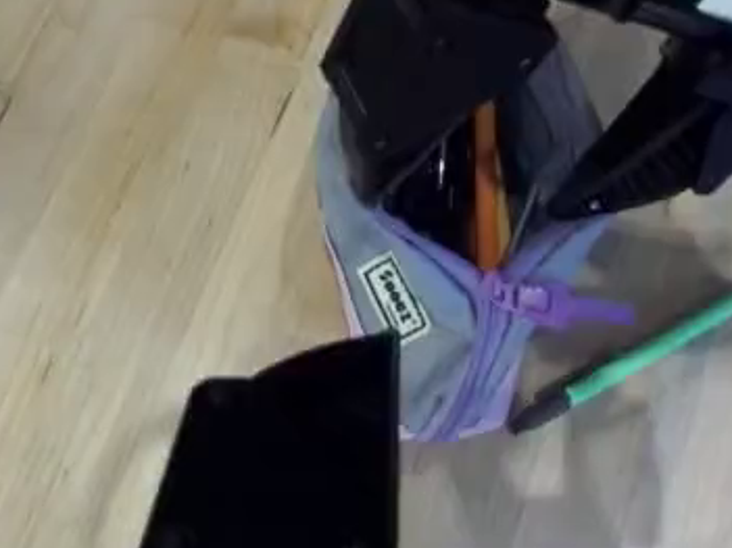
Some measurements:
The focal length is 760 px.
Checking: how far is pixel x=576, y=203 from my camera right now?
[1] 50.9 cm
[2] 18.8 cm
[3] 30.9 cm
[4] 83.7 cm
[3]
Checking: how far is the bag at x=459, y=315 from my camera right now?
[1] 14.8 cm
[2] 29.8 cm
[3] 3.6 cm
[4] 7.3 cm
[2]
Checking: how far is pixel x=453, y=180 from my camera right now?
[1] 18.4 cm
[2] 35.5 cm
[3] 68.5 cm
[2]
